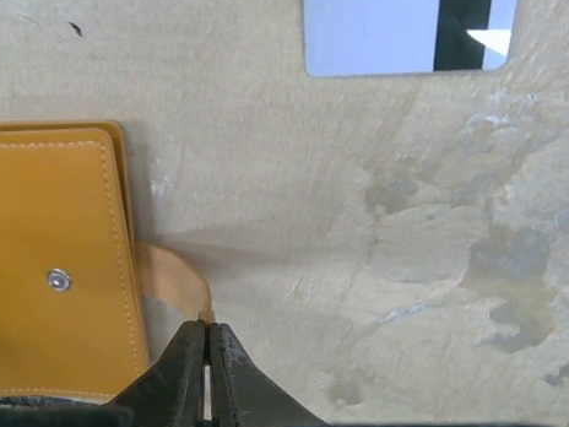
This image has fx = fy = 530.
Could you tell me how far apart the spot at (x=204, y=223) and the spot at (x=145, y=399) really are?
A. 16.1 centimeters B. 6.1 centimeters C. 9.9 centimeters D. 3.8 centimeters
C
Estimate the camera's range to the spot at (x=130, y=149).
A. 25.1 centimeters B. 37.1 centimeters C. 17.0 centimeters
C
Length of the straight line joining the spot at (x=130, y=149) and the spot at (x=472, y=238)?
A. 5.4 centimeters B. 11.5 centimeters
B
